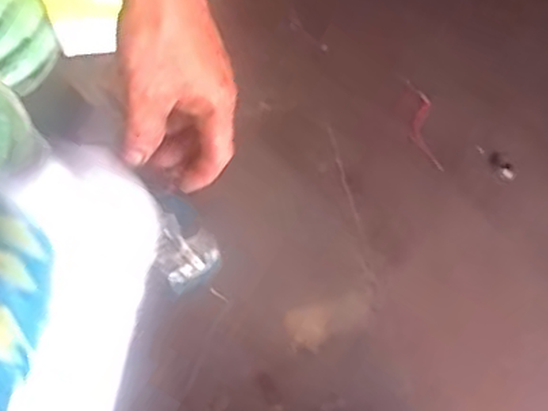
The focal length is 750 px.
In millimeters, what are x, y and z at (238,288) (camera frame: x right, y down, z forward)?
(-64, 149, 1348)

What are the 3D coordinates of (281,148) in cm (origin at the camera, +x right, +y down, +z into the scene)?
(1.5, -11.1, 148.9)

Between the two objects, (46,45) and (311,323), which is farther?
(46,45)

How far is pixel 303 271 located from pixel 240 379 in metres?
0.229

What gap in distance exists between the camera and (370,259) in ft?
4.575

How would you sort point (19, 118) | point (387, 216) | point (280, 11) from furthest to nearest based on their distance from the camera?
point (280, 11) → point (387, 216) → point (19, 118)

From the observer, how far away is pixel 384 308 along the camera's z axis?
4.421 ft

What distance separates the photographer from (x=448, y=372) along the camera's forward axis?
50.95 inches

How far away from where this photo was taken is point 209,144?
0.470m

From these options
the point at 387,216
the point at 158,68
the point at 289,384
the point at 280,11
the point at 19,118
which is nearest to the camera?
the point at 158,68

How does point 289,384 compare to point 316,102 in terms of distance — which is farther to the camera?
point 316,102

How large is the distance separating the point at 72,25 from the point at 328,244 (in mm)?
682

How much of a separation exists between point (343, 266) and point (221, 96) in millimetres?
962

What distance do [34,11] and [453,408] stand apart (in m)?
1.032

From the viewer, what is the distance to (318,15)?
1.641 m

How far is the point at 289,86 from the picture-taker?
5.055 feet

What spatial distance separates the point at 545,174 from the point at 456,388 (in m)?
0.469

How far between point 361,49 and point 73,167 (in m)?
1.363

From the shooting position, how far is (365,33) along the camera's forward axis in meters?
1.631

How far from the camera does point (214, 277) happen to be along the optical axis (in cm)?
134.9

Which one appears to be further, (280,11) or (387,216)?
(280,11)

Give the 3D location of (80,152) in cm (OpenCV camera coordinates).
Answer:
(-7.8, -2.1, 31.0)

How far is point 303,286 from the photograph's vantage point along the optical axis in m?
1.362
